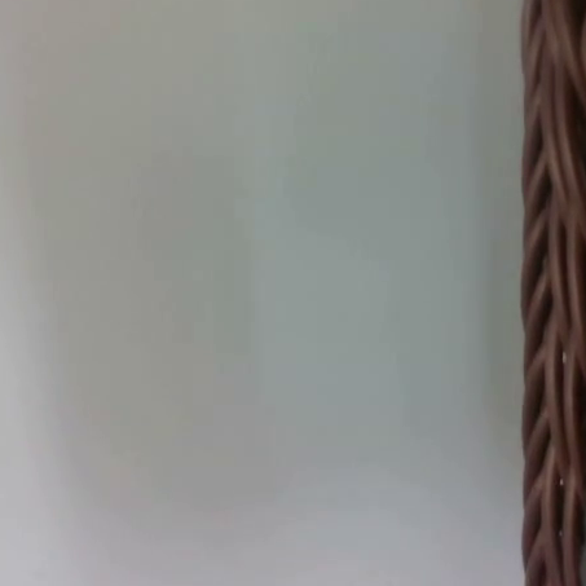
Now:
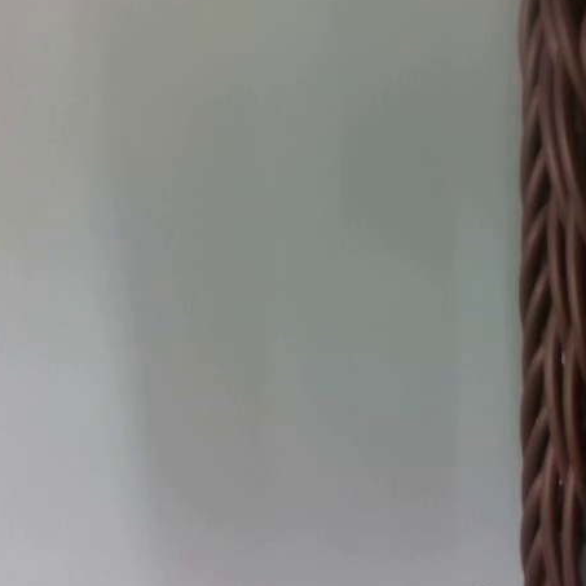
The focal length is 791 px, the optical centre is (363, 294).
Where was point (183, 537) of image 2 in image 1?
[52, 562]
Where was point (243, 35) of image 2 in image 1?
[103, 73]
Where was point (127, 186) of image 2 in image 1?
out of view
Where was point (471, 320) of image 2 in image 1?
[336, 340]
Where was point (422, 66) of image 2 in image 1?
[281, 103]
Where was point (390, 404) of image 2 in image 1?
[259, 423]
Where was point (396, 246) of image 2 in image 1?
[261, 272]
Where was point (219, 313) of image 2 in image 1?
[84, 342]
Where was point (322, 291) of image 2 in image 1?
[189, 317]
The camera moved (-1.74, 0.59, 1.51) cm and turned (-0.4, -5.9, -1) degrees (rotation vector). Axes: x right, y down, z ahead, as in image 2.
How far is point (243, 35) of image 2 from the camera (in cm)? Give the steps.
Same point in image 1: (103, 73)
Lens distortion: small
With the camera's turn undone = (103, 73) rotated by (0.4, 5.9, 1) degrees = (194, 70)
Parallax in x = 194 - 243 = -49 px
Pixels from centre = 194 - 363 = -169 px
Depth = (focal length * move right - pixels from centre * move ahead) / parallax = (791 * (-1.74) - (-169) * 1.51) / (-49) = (-1376.34 - (-255.19)) / (-49) = -1121.15 / (-49) = 22.9 cm
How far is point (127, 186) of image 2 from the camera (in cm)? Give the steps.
Same point in image 1: out of view, so can't triangulate
Depth: about 23.2 cm
